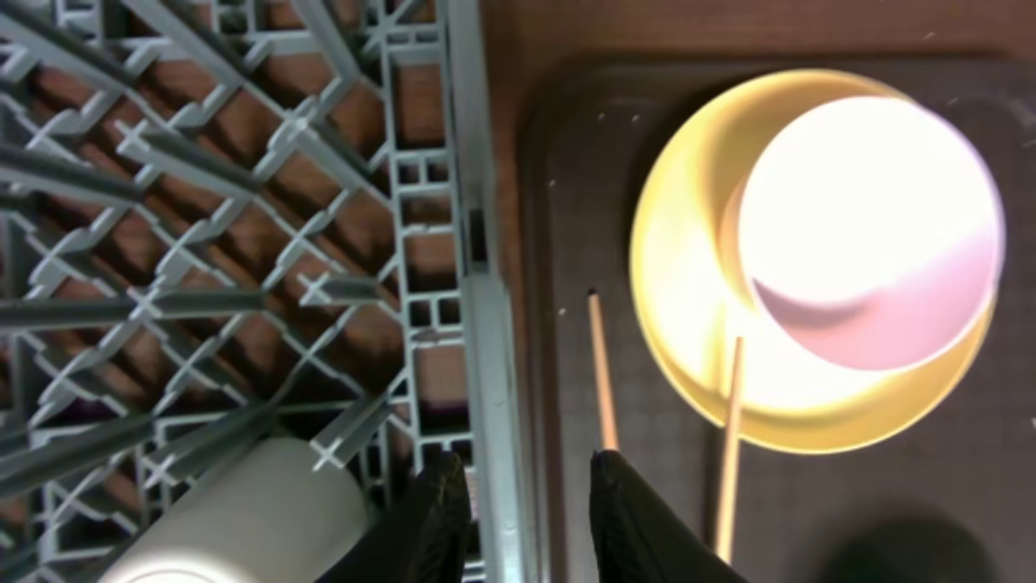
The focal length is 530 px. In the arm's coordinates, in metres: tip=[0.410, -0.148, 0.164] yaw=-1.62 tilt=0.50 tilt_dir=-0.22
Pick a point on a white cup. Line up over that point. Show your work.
White cup: pixel (243, 519)
Going straight down, the gripper lands at: (497, 409)
Offset right in the image ≈ -0.082 m
Offset up in the image ≈ -0.038 m
Image right, in the arm's axes = (cos(yaw), sin(yaw)) = (cos(-1.62), sin(-1.62)) = (-0.049, -0.999)
Image up, in the arm's axes = (-sin(yaw), cos(yaw)) = (0.999, -0.049)
Move = offset right × image right + offset up × image up = -0.082 × (-0.049, -0.999) + (-0.038) × (0.999, -0.049) = (-0.034, 0.084) m
Goal = tip + move = (0.410, -0.148) + (-0.034, 0.084) = (0.376, -0.064) m
Distance to move = √((-0.034)² + 0.084²) = 0.091 m
Lined up before the move (within 0.02 m)? 0.091 ≥ 0.02, so no
